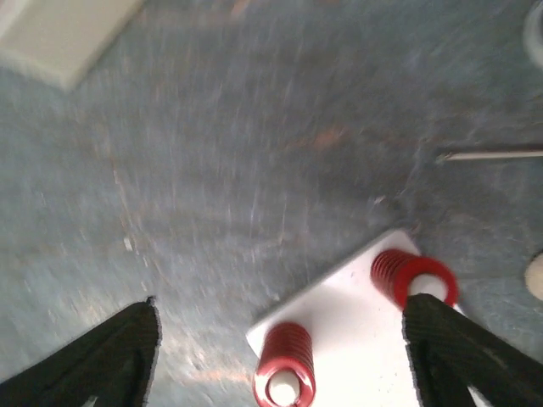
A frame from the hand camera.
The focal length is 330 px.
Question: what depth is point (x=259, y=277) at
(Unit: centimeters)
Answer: Maybe 22.3 centimeters.

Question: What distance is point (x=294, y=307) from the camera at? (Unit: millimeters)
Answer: Estimated at 210 millimeters.

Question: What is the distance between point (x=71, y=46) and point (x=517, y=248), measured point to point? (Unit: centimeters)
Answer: 31.7 centimeters

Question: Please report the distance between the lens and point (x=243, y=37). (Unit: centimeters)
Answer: Roughly 23.1 centimeters from the viewpoint.

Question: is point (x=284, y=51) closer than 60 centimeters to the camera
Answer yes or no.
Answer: yes

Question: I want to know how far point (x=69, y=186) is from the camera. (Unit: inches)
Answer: About 9.2 inches.

